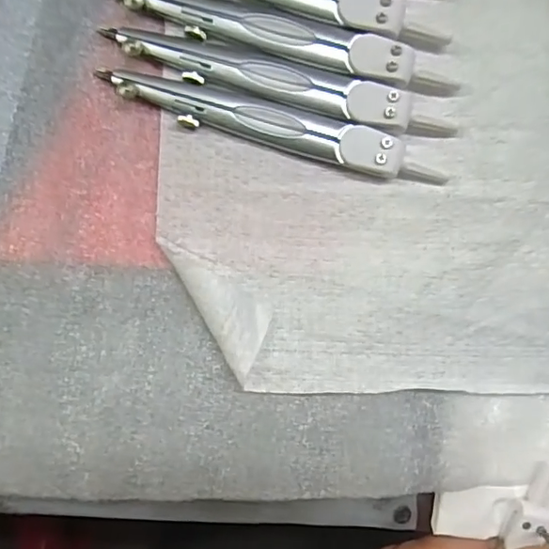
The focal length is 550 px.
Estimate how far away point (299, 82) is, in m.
0.197
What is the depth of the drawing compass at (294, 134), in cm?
20.1
